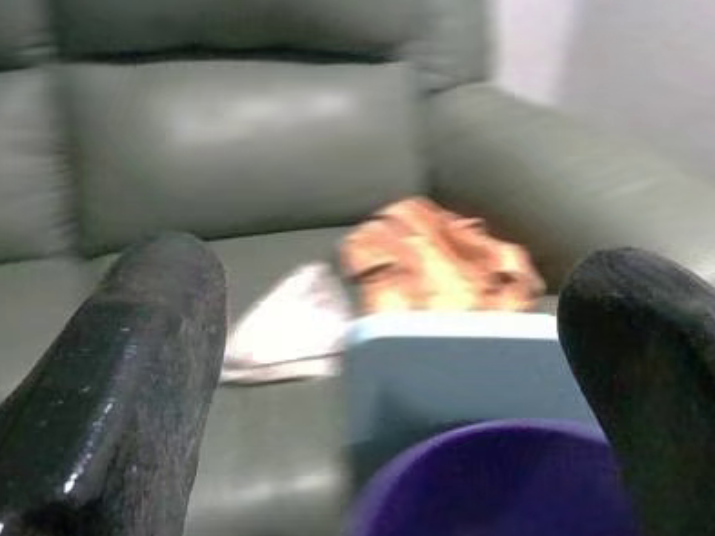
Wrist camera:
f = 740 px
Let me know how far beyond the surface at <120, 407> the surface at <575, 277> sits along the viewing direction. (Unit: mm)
38 mm
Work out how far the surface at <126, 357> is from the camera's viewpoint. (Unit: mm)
68 mm
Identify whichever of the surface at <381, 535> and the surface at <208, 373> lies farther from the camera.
the surface at <381, 535>
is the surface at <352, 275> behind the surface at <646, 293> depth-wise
yes
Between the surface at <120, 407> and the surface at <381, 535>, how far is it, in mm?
406 mm
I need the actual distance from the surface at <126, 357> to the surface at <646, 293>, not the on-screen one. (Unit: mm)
56 mm
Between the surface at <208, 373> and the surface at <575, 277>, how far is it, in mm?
50 mm
